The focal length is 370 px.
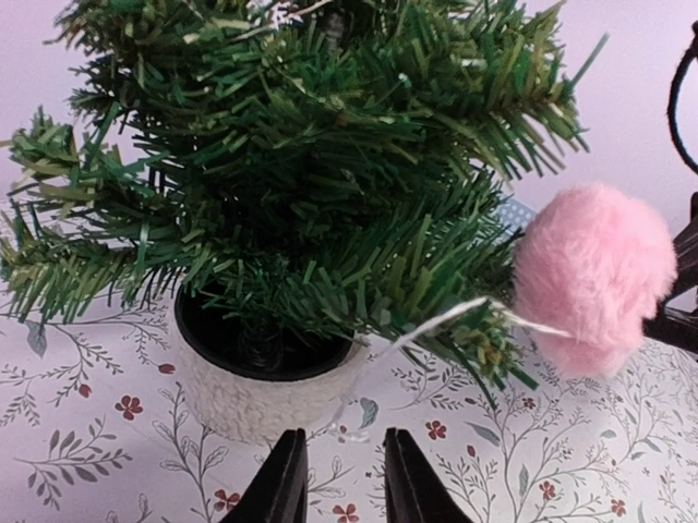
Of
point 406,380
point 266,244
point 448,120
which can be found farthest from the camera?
point 406,380

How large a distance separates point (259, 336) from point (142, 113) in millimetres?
113

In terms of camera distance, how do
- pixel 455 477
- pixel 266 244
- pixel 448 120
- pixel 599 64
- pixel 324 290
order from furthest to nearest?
pixel 599 64 → pixel 455 477 → pixel 266 244 → pixel 324 290 → pixel 448 120

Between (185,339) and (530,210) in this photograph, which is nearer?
(185,339)

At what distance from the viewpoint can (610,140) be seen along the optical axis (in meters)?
0.568

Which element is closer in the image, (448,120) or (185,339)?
(448,120)

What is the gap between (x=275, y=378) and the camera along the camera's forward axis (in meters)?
0.156

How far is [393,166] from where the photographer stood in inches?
4.18

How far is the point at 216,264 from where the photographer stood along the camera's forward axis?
0.452ft

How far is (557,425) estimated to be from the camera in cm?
25.7

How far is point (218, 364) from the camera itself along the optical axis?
153mm

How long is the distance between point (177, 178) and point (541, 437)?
0.981ft

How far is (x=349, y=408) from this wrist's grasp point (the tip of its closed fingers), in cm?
14.6

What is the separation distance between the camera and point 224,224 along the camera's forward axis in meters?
0.132

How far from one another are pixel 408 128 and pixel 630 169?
2.318 feet

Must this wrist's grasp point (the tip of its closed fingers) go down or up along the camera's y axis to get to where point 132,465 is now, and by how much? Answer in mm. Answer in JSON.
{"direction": "down", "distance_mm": 57}

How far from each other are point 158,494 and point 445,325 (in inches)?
6.56

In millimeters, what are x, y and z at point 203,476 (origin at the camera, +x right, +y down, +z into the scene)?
(-74, 114, 161)

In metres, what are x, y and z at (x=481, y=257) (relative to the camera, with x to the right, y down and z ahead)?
(0.039, 0.000, 0.103)

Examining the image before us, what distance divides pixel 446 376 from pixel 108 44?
0.976 feet

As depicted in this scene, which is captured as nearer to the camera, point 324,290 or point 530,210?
point 324,290

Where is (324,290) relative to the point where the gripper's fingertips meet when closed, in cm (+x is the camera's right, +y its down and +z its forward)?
(-0.7, -4.2, 1.6)

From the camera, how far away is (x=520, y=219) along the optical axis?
578mm

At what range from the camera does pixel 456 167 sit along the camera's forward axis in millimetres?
106

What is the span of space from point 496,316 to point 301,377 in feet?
0.353

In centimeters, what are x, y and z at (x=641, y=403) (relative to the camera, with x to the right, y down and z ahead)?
(33.5, 16.6, 30.6)

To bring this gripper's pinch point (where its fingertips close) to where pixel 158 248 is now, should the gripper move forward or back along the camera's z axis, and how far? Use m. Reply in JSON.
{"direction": "forward", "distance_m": 0.022}
